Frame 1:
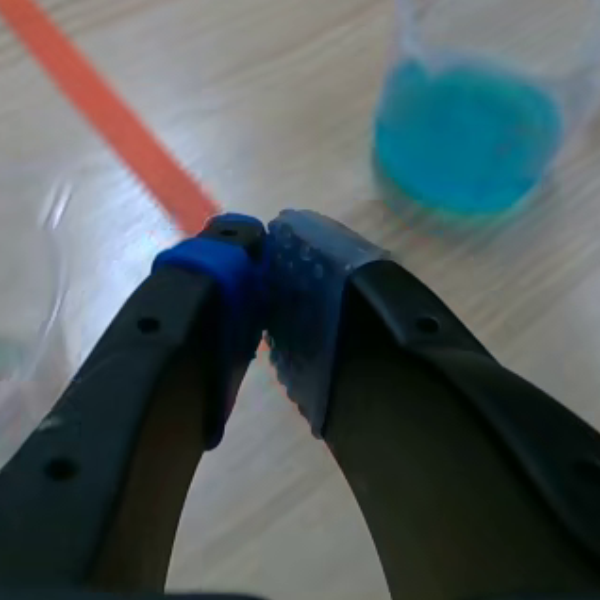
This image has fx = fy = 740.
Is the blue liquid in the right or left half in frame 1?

right

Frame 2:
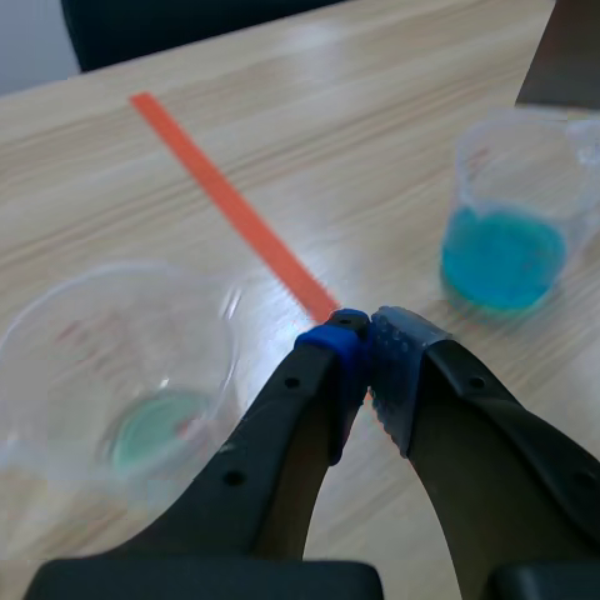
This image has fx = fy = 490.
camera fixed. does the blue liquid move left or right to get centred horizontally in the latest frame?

left

